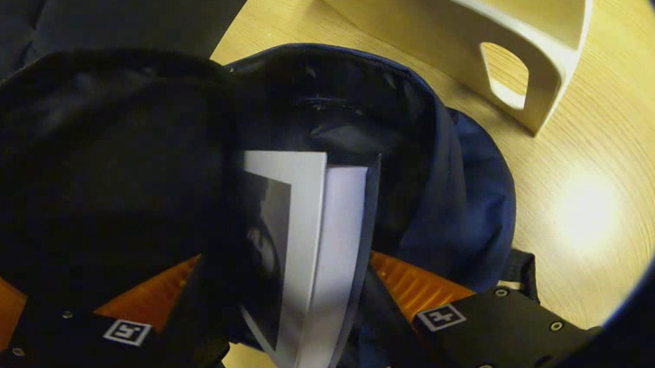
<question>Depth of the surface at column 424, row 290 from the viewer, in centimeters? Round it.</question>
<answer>10 cm or so.</answer>
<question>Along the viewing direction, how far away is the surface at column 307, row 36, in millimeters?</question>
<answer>The depth is 309 mm.</answer>
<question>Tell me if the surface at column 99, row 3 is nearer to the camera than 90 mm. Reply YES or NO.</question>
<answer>NO.</answer>
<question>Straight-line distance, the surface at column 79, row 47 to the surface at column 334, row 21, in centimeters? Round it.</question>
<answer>I'd say 36 cm.</answer>
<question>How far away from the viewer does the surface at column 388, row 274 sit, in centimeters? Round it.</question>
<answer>Roughly 12 cm from the viewpoint.</answer>
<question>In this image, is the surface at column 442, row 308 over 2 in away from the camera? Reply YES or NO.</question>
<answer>YES.</answer>
